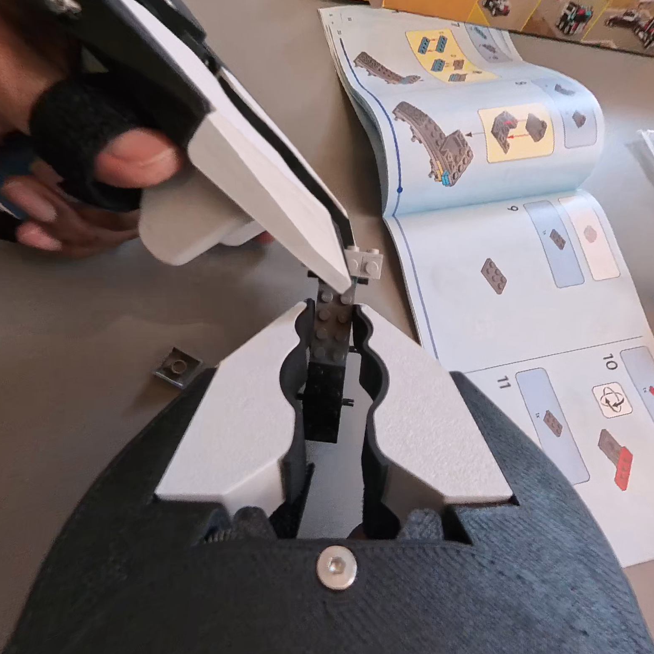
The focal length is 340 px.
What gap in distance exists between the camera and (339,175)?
21.1cm

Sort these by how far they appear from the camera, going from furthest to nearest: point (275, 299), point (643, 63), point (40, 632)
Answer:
point (643, 63), point (275, 299), point (40, 632)

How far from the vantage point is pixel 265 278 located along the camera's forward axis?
0.186 m

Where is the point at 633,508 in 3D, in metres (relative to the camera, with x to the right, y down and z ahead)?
(0.142, 0.084, 0.149)

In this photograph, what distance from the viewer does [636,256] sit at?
196 mm

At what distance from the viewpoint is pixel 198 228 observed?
0.120 metres

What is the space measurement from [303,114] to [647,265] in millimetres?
232

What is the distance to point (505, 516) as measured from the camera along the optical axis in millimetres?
60

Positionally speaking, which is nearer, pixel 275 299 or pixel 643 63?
pixel 275 299

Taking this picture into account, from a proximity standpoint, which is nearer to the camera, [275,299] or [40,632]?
[40,632]

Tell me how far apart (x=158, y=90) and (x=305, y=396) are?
108 mm

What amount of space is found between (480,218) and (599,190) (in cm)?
8.9

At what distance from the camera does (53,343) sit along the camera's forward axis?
0.172 meters

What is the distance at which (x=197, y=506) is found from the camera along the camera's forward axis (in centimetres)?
6.2

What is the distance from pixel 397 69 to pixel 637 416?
0.256m

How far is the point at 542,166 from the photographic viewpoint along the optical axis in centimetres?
18.9

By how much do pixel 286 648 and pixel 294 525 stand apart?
0.372 feet

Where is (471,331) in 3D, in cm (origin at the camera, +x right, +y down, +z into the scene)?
(7.7, 0.3, 17.6)

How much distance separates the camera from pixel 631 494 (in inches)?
5.96

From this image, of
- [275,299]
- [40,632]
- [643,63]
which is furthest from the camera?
[643,63]

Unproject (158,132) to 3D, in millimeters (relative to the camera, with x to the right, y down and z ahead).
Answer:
(-50, -58, 105)

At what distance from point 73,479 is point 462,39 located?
36.7 centimetres
